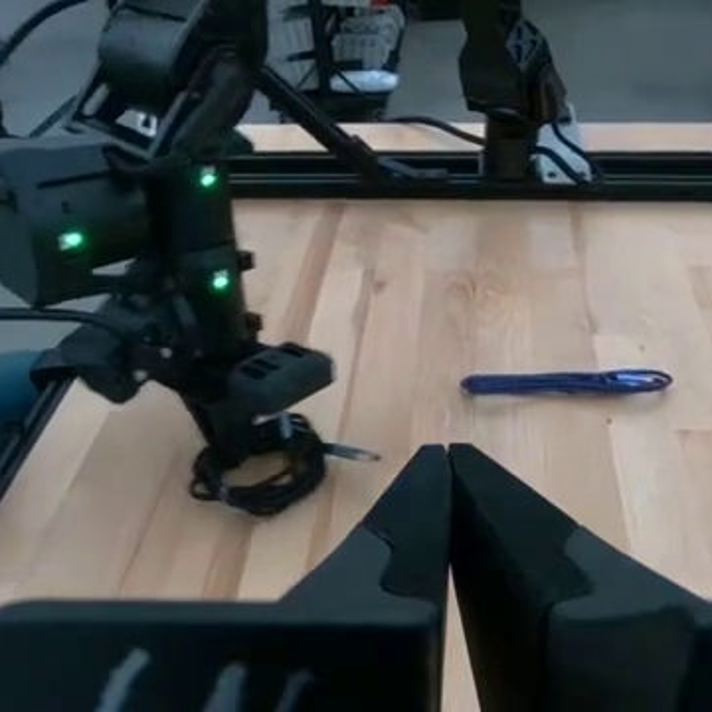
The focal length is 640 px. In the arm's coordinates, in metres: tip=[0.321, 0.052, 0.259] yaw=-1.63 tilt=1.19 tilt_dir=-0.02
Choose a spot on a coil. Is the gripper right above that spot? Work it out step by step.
Coil: at (264, 477)
Spot straight below the gripper: below the picture
Gap right in the picture ≈ -0.105 m
Gap up in the picture ≈ 0.186 m
Picture right, in the arm's axes = (cos(yaw), sin(yaw)) = (cos(-1.63), sin(-1.63)) = (-0.059, -0.998)
Picture up, in the arm's axes = (-sin(yaw), cos(yaw)) = (0.998, -0.059)
Move = gap right × picture right + gap up × picture up = -0.105 × (-0.059, -0.998) + 0.186 × (0.998, -0.059) = (0.192, 0.094) m
New position = tip + move = (0.321, 0.052) + (0.192, 0.094) = (0.513, 0.146) m
Distance to move = √(0.192² + 0.094²) = 0.214 m
Lined up (within 0.02 m)? 0.214 ≥ 0.02, so no
